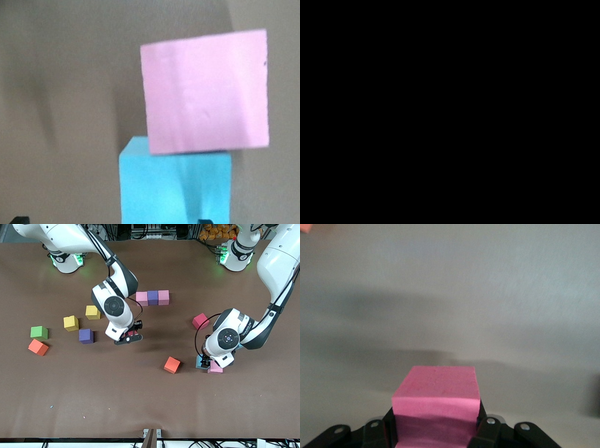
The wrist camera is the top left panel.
Distance of the sky-blue block at (175,201) from the lens? A rough figure will do.
=> 156 millimeters.
What depth does the camera see the pink block at (204,91) at? A rough figure will do.
=> 149 millimeters.
Pixel (159,111) nearer to the lens than pixel (221,33)? Write 1 for yes and 0 for no.
=> 1
camera to pixel (38,110) distance pls
A rough figure will do.
=> 218 millimeters.
